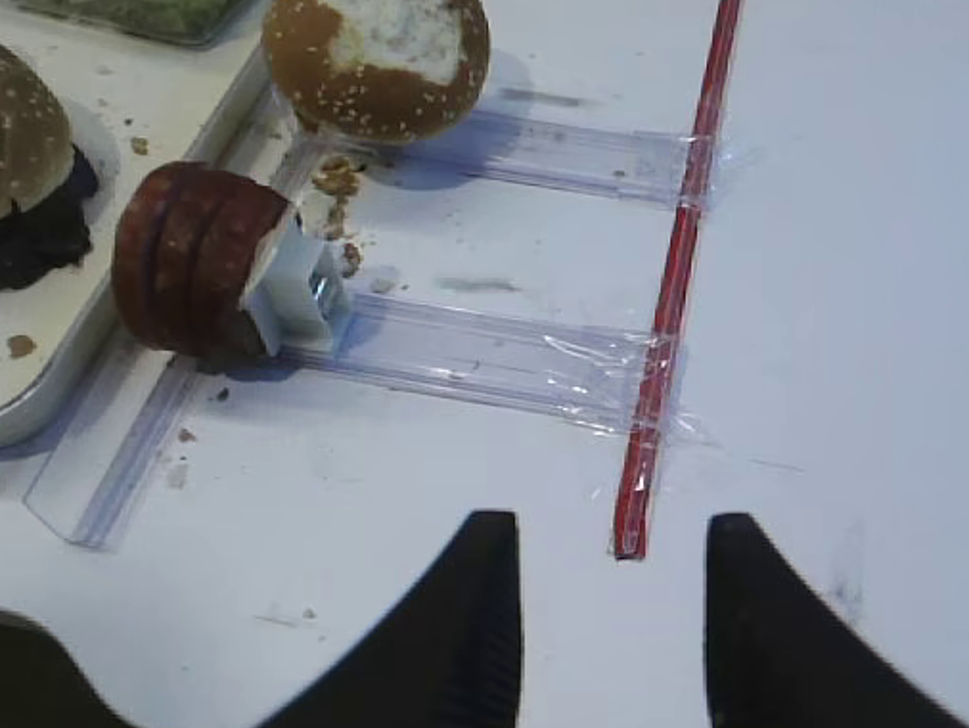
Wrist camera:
Does the end effector need a leftward or rightward shift to align with the red strip seen at (688, 223)?
Answer:
Right
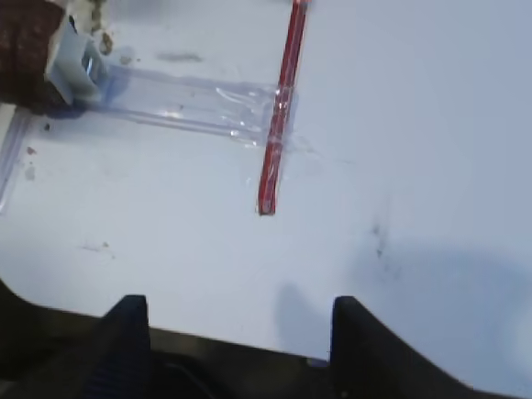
Does the end effector need a leftward or rightward shift to align with the red strip seen at (280, 110)?
Answer:
Right
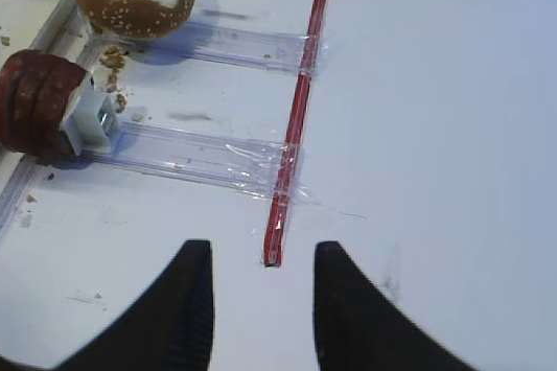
Does the end effector need a leftward or rightward shift to align with the patty seen at (30, 102)?
Answer:
Left
